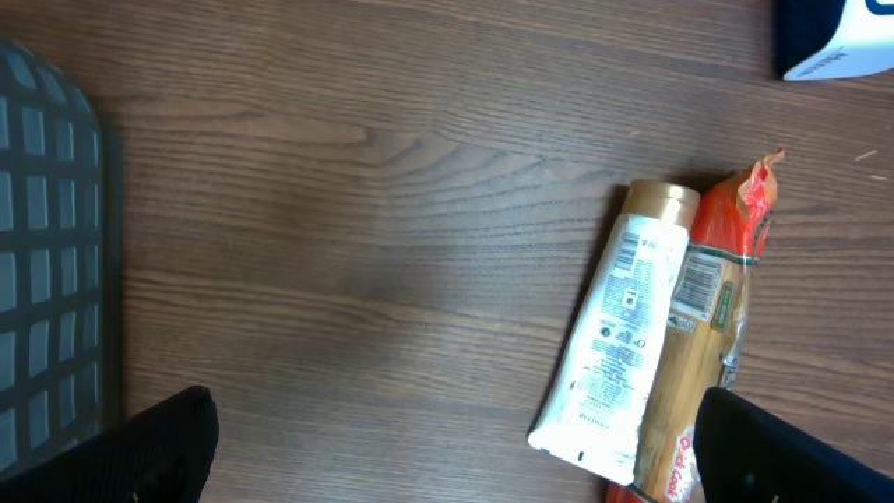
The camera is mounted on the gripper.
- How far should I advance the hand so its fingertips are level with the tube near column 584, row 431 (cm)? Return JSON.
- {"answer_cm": 16.8}
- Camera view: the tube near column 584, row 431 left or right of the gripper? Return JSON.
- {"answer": "right"}
